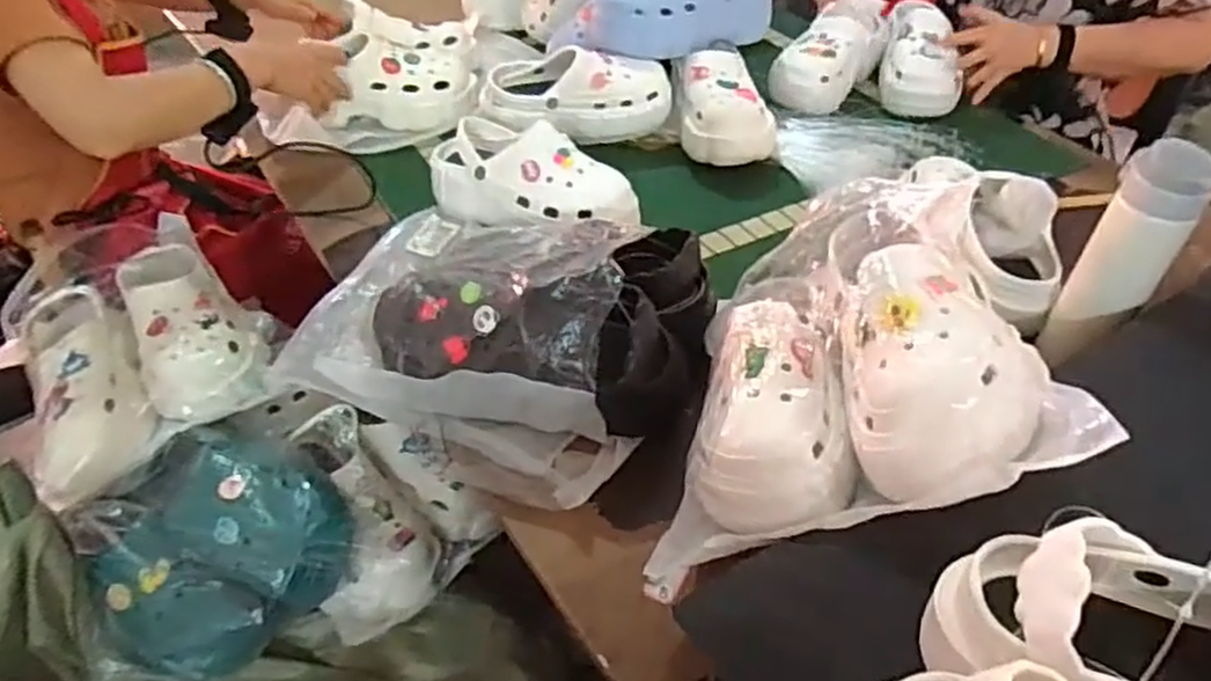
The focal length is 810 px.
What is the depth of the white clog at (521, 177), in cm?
90.8
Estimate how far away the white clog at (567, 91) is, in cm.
106.5
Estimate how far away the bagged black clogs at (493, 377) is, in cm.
72.7
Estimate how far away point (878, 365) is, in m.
0.54
